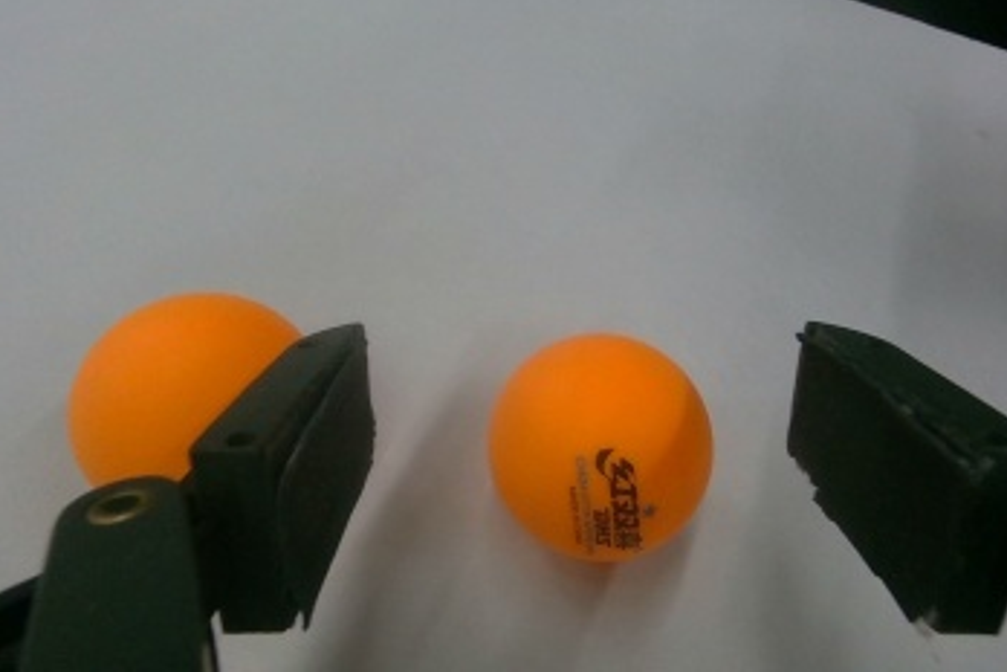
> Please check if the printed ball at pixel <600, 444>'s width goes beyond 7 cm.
No.
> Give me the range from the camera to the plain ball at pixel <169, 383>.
Roughly 9.4 cm.
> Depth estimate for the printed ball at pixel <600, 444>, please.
Roughly 9.6 cm.
